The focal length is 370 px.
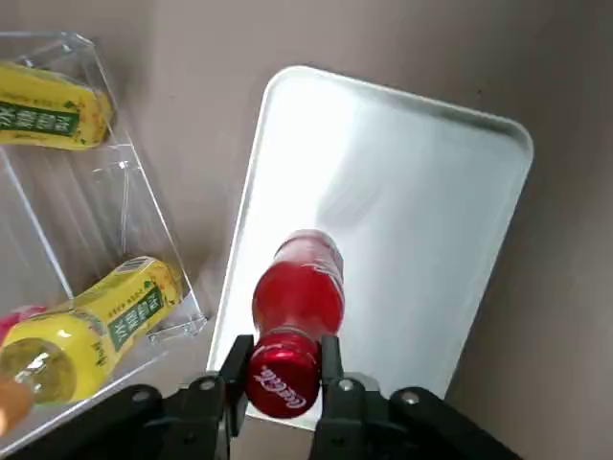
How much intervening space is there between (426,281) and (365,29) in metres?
0.260

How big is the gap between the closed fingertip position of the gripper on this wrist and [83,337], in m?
0.165

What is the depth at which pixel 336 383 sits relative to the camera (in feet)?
0.359

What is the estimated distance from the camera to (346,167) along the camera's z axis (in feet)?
1.235

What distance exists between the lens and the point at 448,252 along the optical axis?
391 millimetres

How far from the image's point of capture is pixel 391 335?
0.412 metres

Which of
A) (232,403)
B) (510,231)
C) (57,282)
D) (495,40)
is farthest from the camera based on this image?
(57,282)

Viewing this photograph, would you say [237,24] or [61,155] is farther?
[61,155]

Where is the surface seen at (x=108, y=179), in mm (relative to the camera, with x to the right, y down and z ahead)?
(-210, -59, 389)

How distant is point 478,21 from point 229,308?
381 mm

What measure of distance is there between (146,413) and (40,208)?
1.290 ft

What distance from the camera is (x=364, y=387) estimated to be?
0.354 ft

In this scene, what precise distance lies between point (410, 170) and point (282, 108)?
0.467 ft

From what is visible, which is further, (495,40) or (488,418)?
(488,418)

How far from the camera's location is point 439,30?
348mm

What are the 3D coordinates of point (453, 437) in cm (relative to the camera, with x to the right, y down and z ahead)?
(3.4, 4.7, 8.6)

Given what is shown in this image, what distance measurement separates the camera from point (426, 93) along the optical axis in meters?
0.360

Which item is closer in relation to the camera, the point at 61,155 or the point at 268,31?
the point at 268,31

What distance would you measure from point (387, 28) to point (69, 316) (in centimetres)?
35.9

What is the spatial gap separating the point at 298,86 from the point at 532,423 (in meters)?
0.459

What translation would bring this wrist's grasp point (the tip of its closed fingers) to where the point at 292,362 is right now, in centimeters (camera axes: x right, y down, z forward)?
(0.3, -0.6, -2.6)

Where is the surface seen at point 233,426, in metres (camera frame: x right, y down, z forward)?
(-0.024, 0.062, 0.119)

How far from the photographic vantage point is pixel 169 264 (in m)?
0.402

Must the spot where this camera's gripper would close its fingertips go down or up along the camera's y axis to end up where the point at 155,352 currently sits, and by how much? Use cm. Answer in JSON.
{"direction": "down", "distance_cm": 8.4}

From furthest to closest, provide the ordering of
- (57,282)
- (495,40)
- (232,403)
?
1. (57,282)
2. (495,40)
3. (232,403)

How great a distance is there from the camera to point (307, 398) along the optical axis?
0.430 ft

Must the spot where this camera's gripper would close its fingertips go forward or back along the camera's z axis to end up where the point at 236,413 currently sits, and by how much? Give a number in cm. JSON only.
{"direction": "back", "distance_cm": 3.8}
